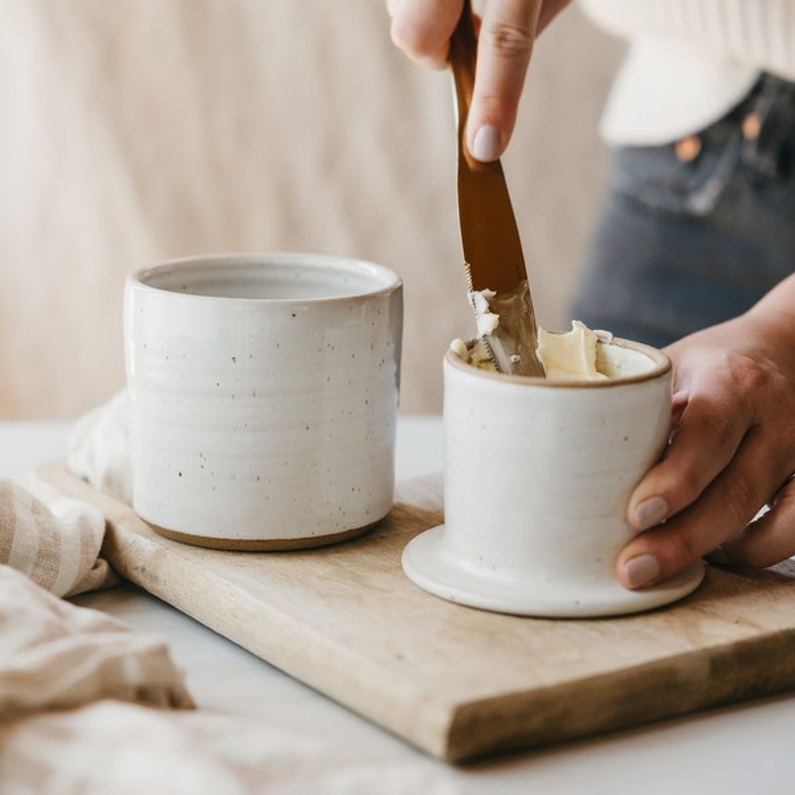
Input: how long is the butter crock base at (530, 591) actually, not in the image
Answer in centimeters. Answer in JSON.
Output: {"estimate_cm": 9.7}
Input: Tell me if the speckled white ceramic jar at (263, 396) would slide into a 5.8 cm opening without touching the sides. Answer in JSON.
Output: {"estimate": false}
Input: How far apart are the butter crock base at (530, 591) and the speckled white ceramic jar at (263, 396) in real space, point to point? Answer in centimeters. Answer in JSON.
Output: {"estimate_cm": 12.1}
